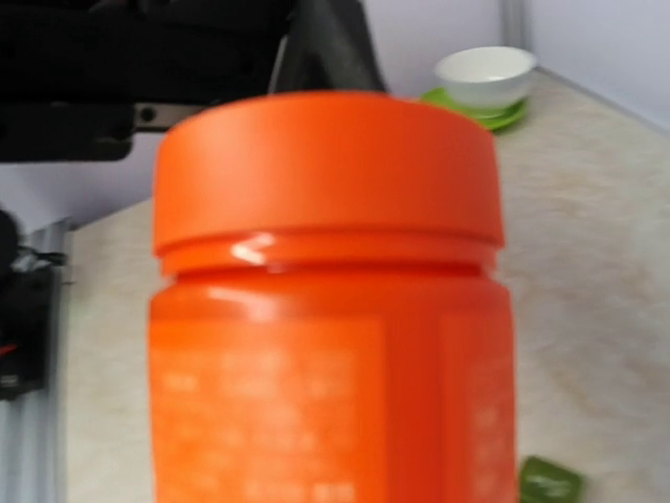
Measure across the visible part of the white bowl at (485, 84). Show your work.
Real span ≈ 11.0 cm
Edges: (441, 82), (530, 75)
Span in the image = √((530 - 441)² + (82 - 75)²) = 89 px
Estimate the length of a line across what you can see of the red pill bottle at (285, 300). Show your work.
Real span ≈ 4.8 cm
Edges: (152, 303), (508, 296)
Span in the image = √((508 - 152)² + (303 - 296)²) = 356 px
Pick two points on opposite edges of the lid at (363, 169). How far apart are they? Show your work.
Real span ≈ 4.7 cm
Edges: (157, 176), (495, 166)
Span in the image = √((495 - 157)² + (176 - 166)²) = 338 px
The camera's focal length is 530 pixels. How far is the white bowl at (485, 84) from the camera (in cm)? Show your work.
Depth = focal length · real span / span in the image = 530 · 11.0 / 89 = 65.5 cm
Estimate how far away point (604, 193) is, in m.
0.508
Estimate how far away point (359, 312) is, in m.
0.056
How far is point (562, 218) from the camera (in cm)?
49.2
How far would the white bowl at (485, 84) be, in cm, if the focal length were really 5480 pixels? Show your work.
Depth = focal length · real span / span in the image = 5480 · 11.0 / 89 = 677.3 cm
